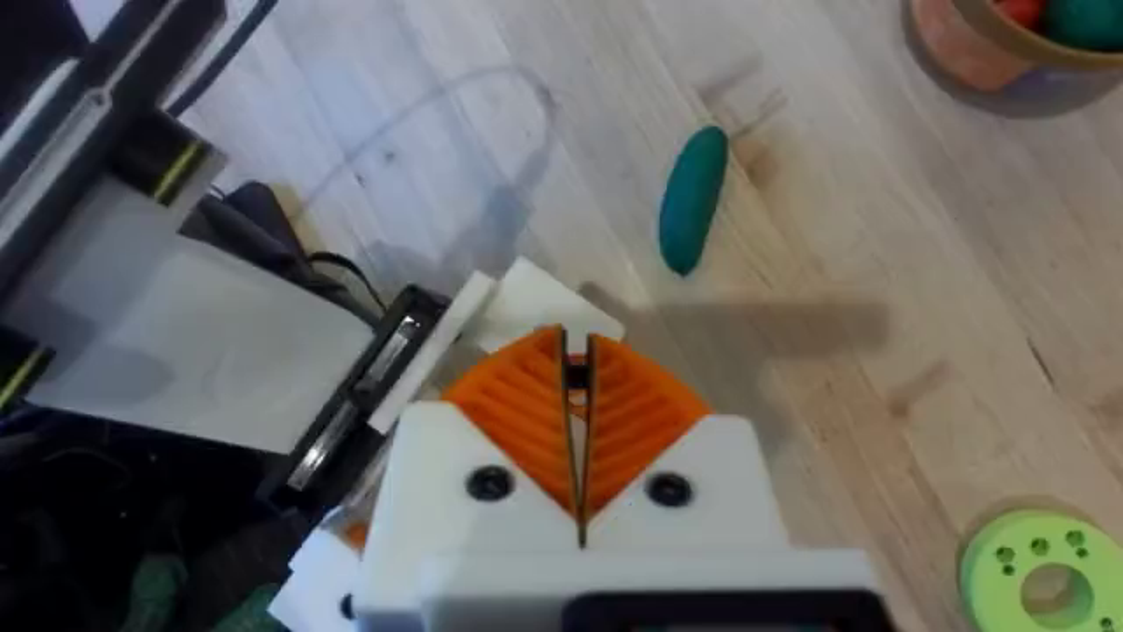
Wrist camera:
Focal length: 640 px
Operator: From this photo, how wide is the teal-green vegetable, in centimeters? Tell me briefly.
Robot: 3.2 centimetres or so.
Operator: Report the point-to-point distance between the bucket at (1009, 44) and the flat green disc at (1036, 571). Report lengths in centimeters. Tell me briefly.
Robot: Estimated: 29.9 centimetres.
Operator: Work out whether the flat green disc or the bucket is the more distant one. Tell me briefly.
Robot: Looks like the flat green disc.
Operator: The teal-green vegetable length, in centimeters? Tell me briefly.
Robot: Roughly 8.9 centimetres.
